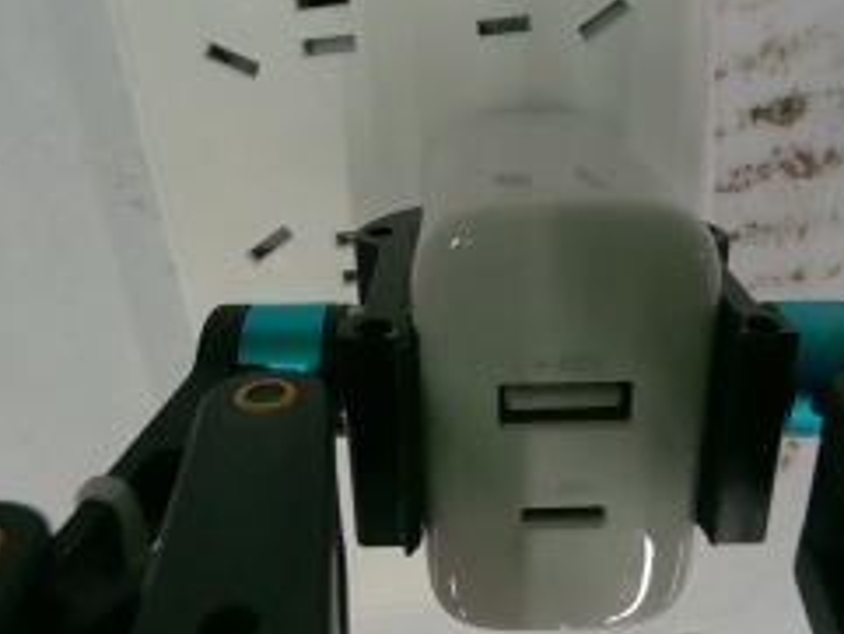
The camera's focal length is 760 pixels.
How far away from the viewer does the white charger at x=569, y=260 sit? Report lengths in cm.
7.9 cm from the camera.

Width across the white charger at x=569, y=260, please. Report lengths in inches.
Around 1.3 in across.

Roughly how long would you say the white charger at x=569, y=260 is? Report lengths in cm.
Estimated 6.9 cm.

